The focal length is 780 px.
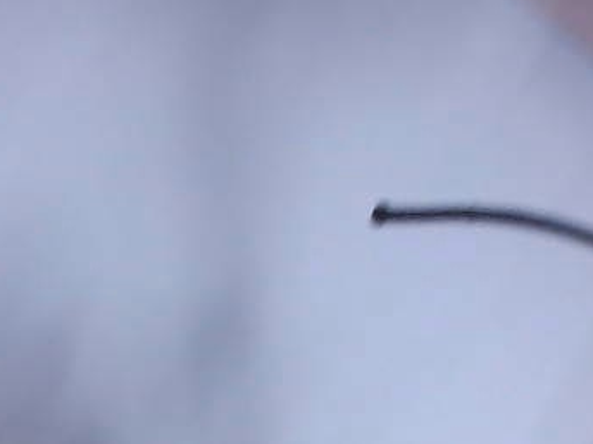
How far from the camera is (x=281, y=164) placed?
0.198 m

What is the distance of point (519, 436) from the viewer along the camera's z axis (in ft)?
0.662

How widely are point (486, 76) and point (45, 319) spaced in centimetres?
12.8

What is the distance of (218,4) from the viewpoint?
0.641 feet

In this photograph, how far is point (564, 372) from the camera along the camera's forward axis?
20.0cm

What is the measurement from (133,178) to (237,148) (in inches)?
1.08

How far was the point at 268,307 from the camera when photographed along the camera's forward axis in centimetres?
20.1

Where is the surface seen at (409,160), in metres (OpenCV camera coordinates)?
(0.028, -0.015, 0.197)

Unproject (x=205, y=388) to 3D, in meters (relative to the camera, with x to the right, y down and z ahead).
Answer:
(-0.024, 0.044, 0.203)

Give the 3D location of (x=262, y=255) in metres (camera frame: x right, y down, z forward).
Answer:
(-0.009, 0.009, 0.200)

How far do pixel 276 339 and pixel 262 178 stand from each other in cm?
4.2

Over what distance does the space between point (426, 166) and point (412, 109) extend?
14 millimetres

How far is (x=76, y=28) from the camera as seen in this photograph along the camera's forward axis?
197 mm

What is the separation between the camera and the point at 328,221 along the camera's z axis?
0.199 metres

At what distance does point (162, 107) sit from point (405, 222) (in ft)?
0.222

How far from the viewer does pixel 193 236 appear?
0.200 metres

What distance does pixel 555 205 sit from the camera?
0.197 metres
